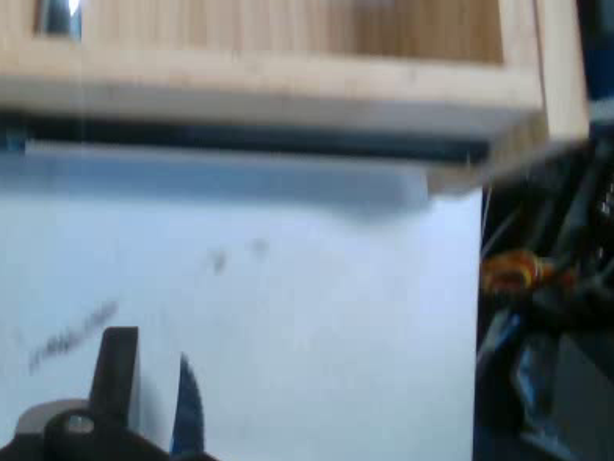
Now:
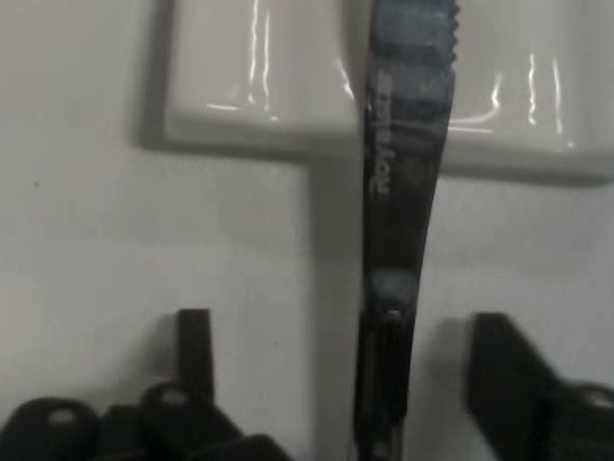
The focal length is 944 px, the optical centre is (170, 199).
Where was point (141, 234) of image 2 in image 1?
out of view
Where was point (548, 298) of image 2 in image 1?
out of view
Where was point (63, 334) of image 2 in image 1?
out of view
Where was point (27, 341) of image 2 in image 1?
out of view
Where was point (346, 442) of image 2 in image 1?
out of view
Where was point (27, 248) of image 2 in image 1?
out of view
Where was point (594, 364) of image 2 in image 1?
out of view
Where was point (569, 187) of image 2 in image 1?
out of view
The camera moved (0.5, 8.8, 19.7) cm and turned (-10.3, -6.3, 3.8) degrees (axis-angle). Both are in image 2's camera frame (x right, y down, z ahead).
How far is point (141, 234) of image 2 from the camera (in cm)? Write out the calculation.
Match in image 1: out of view, so can't triangulate
Estimated depth ~ 20.1 cm
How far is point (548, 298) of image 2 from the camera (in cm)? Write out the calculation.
Match in image 1: out of view, so can't triangulate
Estimated depth ~ 20.4 cm
